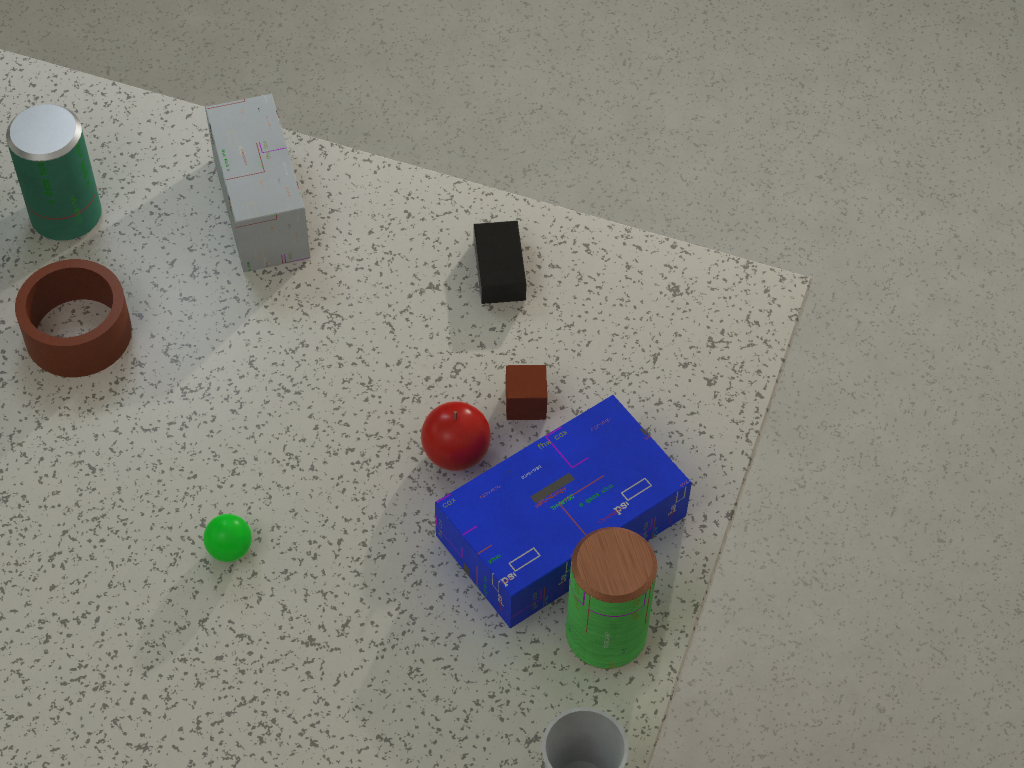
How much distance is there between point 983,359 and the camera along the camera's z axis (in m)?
2.70

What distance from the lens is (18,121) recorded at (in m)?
1.76

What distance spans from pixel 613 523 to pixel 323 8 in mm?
1627

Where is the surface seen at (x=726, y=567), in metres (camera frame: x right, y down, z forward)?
(0.271, 0.231, 2.514)

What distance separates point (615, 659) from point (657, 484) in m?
0.15

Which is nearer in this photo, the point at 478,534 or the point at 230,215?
the point at 478,534

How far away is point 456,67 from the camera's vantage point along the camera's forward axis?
2.98 meters

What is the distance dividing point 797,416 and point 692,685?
42.2 centimetres

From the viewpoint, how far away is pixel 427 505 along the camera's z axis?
1.69 m

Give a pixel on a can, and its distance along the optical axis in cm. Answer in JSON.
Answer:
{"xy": [610, 597], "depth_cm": 150.8}

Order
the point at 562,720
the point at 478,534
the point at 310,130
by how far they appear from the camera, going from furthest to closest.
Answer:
the point at 310,130 > the point at 478,534 > the point at 562,720

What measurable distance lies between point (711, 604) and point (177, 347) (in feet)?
3.10

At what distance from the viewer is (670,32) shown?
3.03 metres

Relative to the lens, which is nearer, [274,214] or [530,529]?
[530,529]

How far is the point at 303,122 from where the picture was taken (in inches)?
114.85

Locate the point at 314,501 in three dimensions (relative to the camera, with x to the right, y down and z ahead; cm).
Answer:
(-16.8, 10.0, 169.1)

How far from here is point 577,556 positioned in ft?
5.00

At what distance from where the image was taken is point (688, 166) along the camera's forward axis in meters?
2.88
